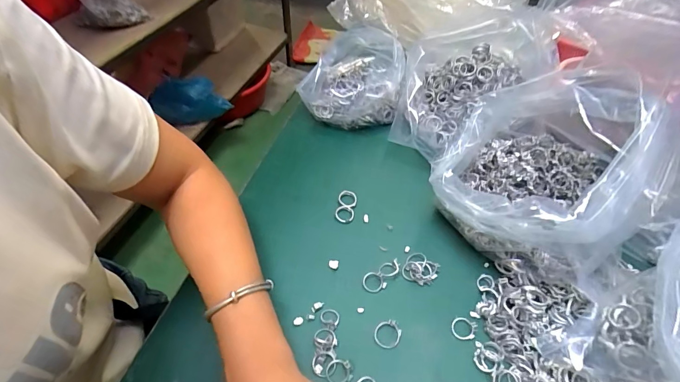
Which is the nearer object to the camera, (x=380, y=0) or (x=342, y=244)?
(x=342, y=244)

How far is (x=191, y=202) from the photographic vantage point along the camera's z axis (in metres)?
0.314

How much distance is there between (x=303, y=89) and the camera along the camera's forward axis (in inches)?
20.33

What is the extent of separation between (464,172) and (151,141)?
1.033ft

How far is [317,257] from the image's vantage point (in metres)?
0.402

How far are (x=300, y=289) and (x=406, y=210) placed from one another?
15.9 centimetres

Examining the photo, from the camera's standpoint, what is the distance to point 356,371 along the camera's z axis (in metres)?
0.325

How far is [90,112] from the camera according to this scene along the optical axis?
24.5 cm

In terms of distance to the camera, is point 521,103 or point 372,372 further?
point 521,103

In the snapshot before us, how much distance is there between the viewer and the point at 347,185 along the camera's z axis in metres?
0.469

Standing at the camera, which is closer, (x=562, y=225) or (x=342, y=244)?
(x=562, y=225)

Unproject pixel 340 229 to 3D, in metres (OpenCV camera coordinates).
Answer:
(0.000, 0.045, 0.431)

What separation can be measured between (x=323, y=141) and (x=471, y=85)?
0.216 m

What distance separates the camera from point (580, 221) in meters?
0.280

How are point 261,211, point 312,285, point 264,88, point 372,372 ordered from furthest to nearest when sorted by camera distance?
point 264,88 > point 261,211 > point 312,285 > point 372,372

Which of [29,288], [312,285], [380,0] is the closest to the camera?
[29,288]

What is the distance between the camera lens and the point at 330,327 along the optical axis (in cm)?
34.8

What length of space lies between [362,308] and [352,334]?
28mm

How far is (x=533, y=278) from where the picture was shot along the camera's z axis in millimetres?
378

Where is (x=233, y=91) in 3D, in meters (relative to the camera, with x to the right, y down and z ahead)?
(-0.446, -0.417, 1.539)

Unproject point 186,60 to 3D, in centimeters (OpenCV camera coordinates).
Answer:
(-66.6, -56.5, 160.3)

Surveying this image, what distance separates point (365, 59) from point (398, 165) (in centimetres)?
19.4

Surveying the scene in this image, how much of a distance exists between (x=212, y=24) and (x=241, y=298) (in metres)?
1.574
